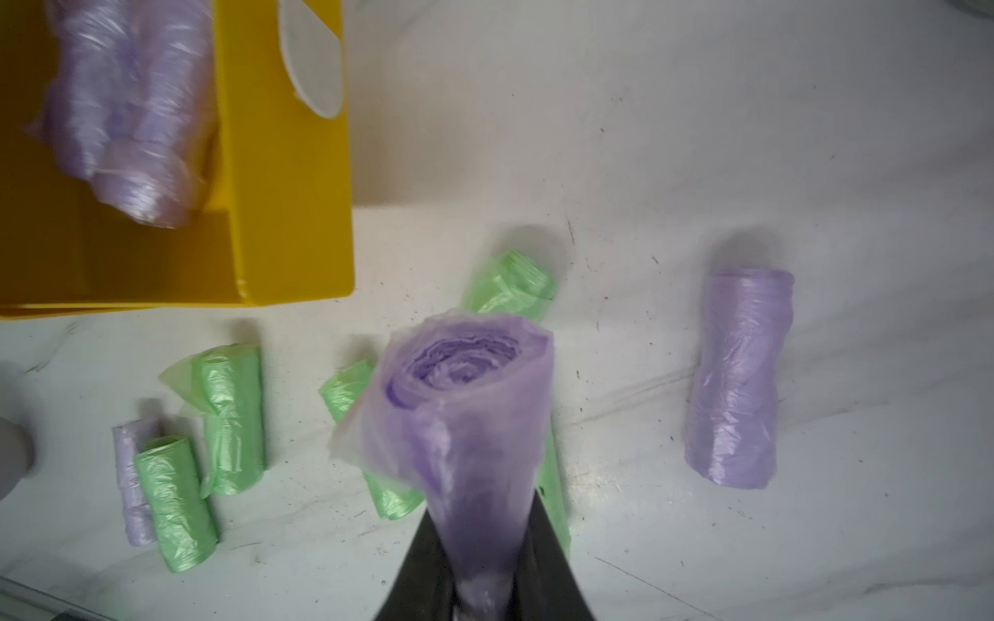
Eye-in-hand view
<question>What is the true length of the purple roll at 747,296, not its size in pixels?</question>
<answer>0.104 meters</answer>
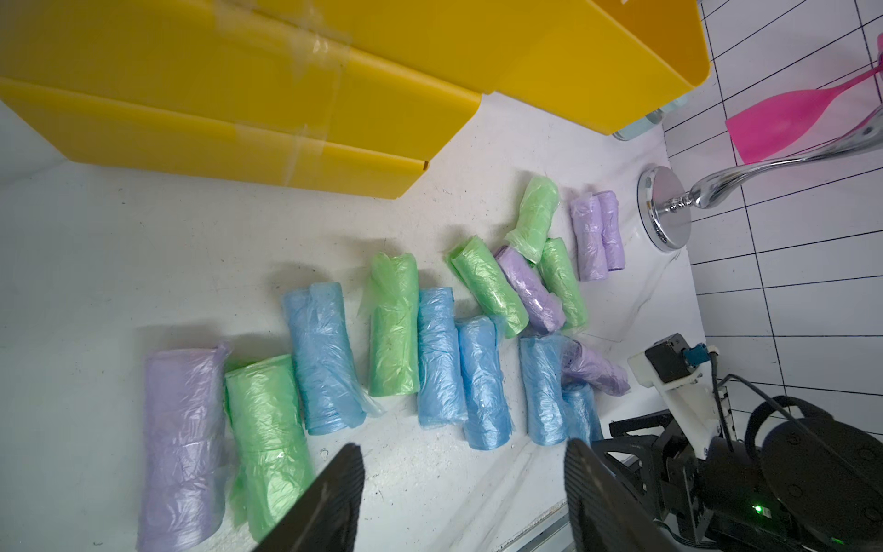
<question>What is the true length of the green roll at 470,259, not its size in pixels?</question>
<answer>0.104 meters</answer>
